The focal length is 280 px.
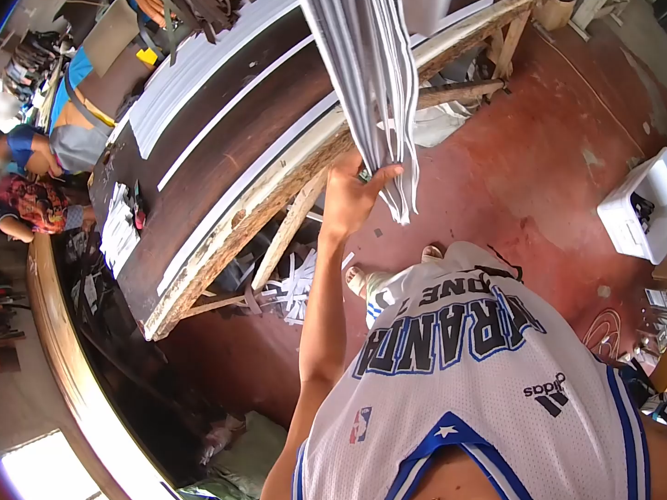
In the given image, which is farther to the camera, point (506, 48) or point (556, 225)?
point (556, 225)

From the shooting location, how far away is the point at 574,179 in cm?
112.8

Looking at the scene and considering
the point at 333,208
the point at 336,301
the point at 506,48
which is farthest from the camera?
the point at 506,48

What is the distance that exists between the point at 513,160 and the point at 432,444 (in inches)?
58.91

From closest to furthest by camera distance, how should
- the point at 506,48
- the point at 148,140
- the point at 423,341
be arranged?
the point at 423,341 < the point at 148,140 < the point at 506,48

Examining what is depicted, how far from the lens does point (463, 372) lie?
0.707 ft

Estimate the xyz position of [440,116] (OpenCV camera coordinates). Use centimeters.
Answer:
(47.9, -62.0, 114.0)

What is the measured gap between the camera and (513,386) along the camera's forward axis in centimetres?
16.7

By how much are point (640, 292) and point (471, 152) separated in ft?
4.919

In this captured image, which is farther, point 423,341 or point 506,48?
point 506,48

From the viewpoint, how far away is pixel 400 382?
0.248 metres

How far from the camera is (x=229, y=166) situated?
66.7 cm

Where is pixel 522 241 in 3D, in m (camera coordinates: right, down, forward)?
(0.951, -0.037, 1.213)

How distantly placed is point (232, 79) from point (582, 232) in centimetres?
177.6

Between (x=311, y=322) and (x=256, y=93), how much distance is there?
60.5cm

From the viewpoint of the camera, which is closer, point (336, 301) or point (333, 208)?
point (333, 208)

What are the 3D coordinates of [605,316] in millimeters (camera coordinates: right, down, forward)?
(1548, 419, 1044)

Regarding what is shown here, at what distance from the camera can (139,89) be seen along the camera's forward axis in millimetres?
735

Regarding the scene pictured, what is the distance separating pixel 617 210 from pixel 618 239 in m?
0.214

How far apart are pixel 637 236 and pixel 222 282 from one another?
226.1 centimetres

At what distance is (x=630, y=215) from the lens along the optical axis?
765 mm

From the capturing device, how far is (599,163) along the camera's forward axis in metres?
1.080

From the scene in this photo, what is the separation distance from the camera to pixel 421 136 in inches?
48.98
